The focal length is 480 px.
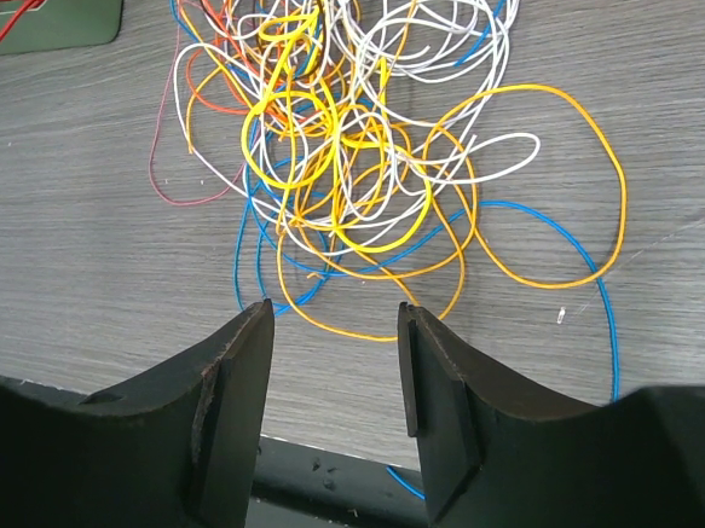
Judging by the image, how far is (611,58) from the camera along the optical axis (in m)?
0.24

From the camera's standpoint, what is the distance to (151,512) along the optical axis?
6.5 centimetres

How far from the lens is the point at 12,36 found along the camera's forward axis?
380 mm

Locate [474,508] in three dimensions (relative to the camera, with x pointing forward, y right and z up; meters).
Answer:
(0.073, 0.019, -0.038)

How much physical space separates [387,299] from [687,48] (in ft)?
0.63

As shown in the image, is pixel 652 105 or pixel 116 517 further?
pixel 652 105

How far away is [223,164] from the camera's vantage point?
331mm

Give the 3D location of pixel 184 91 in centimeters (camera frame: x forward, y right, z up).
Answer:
(34.7, -12.5, 12.8)

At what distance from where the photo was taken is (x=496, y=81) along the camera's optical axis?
25.7 cm

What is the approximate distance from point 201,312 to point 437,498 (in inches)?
10.48

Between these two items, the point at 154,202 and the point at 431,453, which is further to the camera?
the point at 154,202

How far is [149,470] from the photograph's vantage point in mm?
59

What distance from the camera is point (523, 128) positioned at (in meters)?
0.25

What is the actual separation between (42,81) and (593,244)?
1.517 feet

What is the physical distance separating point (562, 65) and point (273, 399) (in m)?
0.26

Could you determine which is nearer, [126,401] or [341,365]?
[126,401]

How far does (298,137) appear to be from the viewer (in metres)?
0.30

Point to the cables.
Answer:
(368,154)
